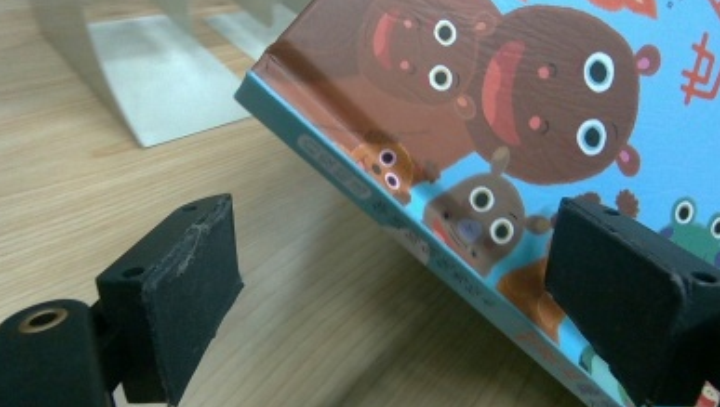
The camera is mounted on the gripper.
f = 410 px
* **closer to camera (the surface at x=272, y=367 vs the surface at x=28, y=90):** the surface at x=272, y=367
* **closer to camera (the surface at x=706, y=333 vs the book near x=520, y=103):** the surface at x=706, y=333
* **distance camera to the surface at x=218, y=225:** 88 mm
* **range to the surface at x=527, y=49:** 103 mm
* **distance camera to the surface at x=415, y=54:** 100 mm
